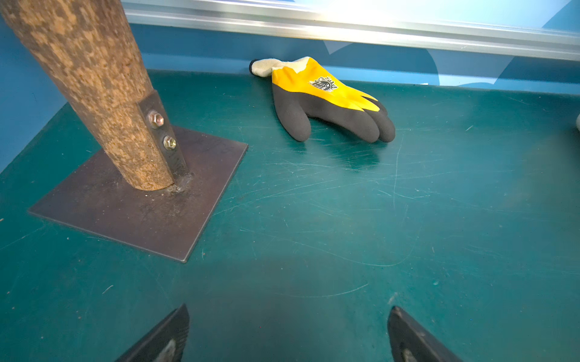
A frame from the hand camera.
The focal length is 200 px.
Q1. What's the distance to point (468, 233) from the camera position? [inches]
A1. 7.7 in

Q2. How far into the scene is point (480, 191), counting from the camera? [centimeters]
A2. 22.7 cm

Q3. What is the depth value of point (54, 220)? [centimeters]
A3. 16.6 cm

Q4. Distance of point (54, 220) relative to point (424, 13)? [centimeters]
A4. 51.2 cm

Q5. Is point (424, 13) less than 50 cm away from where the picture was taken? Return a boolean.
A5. True

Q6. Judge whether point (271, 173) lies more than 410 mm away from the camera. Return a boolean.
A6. False

